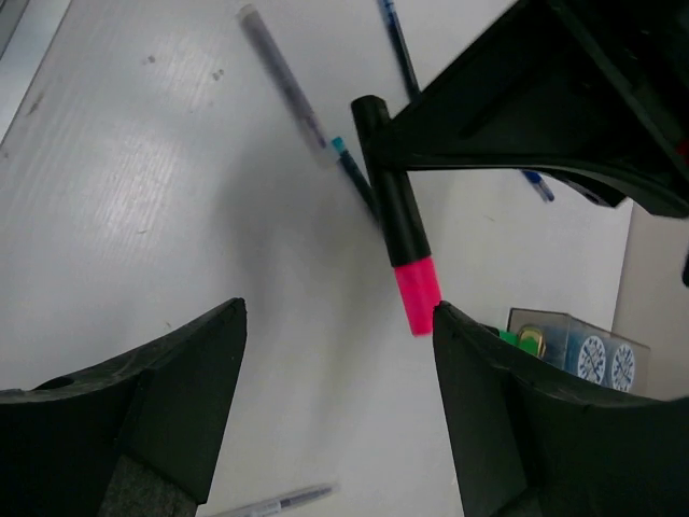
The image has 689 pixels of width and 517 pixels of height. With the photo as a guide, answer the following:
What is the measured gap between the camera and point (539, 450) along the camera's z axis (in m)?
0.062

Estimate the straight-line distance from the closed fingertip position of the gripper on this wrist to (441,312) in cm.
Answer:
3.7

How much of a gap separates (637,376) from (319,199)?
0.468 metres

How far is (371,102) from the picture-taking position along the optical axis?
6.94 inches

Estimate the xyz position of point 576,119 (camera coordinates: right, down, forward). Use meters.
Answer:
(0.083, -0.051, 0.156)

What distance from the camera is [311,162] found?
317 millimetres

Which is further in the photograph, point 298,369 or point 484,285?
point 484,285

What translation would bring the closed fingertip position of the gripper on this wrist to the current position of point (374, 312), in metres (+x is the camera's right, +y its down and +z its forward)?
(0.023, 0.029, 0.204)

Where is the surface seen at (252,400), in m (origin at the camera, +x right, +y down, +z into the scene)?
(-0.070, 0.100, 0.292)

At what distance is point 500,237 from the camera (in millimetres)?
452

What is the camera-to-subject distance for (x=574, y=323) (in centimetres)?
43.0

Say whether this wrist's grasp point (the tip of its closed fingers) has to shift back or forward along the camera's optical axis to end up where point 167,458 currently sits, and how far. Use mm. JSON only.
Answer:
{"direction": "back", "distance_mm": 61}

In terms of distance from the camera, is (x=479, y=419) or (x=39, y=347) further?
(x=39, y=347)

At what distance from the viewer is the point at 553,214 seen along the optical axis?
1.689 ft

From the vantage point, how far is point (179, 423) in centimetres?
9.4

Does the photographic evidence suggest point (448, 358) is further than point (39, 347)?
No

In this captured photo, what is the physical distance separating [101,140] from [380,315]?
23.5cm

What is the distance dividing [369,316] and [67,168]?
0.758 feet

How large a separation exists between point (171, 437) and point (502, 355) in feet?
0.244

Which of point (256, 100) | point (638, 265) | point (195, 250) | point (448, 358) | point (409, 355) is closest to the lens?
point (448, 358)

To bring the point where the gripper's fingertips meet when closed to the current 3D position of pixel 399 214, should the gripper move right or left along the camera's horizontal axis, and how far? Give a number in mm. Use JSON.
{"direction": "right", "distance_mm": 25}

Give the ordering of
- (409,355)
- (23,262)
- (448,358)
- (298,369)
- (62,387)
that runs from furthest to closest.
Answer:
(409,355) → (298,369) → (23,262) → (448,358) → (62,387)

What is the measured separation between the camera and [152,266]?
25.4cm

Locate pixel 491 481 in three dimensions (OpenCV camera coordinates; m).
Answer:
(0.028, 0.045, 0.084)

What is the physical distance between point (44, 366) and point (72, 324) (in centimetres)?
2.5

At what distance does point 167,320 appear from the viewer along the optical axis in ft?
0.851

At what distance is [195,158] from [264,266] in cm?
8.4
